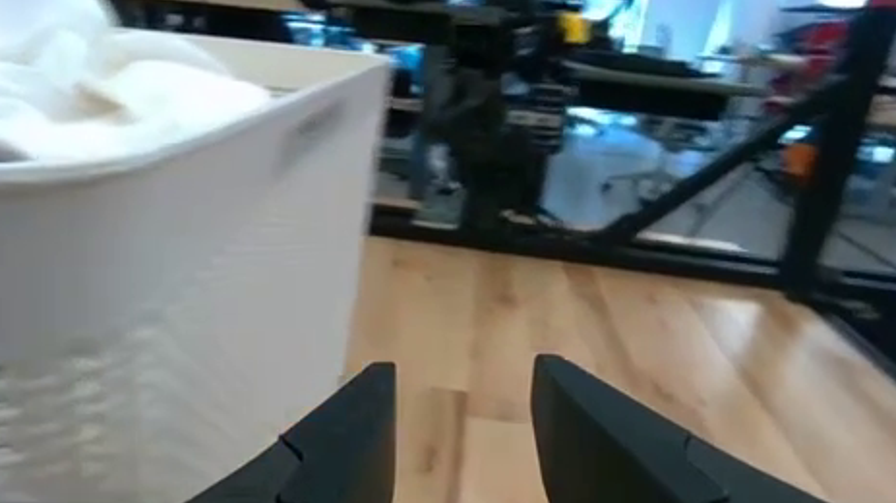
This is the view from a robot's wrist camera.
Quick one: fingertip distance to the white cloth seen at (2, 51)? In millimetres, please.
roughly 246 millimetres

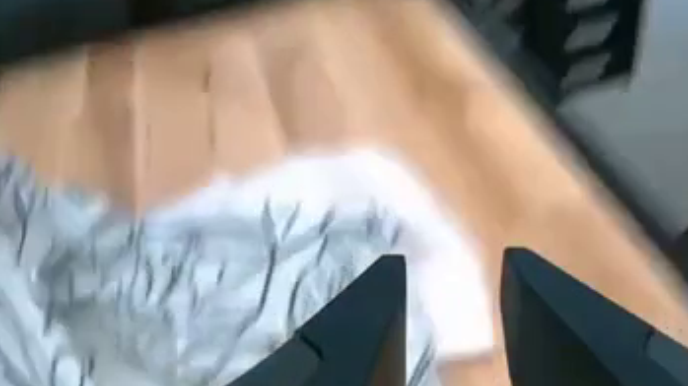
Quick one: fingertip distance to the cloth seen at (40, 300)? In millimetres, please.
roughly 205 millimetres

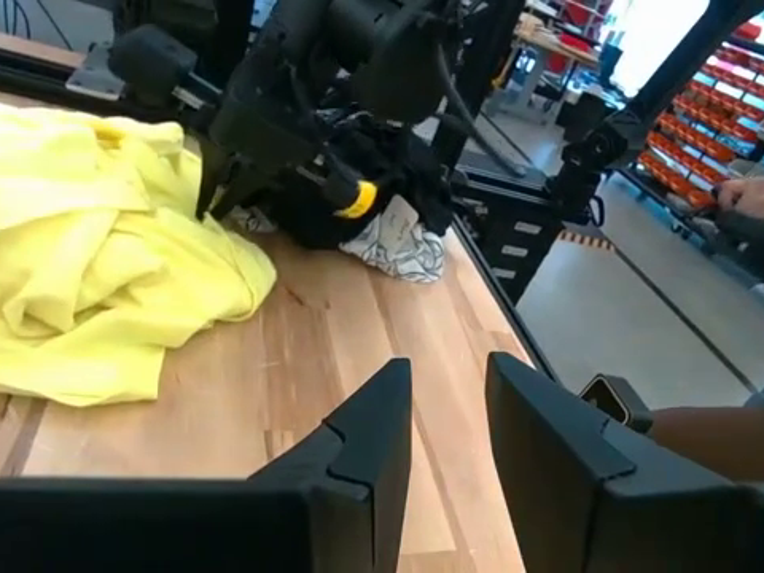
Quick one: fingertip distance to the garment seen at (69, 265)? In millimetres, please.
roughly 257 millimetres

